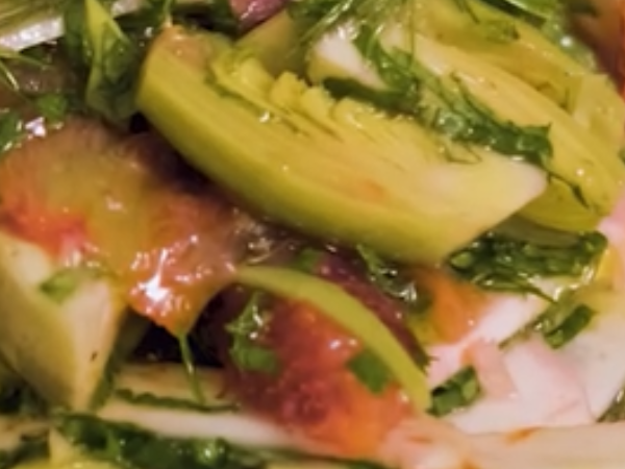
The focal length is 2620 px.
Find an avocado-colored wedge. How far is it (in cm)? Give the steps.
Location: (323, 152)
Edges: (141, 80), (502, 219)
Size in the image = √((502 - 141)² + (219 - 80)²) = 387 px
Real size ≈ 3.9 cm
Depth = focal length · real size / size in the image = 2620 · 3.9 / 387 = 26.4 cm
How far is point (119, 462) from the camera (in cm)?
25.8
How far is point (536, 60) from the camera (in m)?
0.28
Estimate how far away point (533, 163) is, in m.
0.27
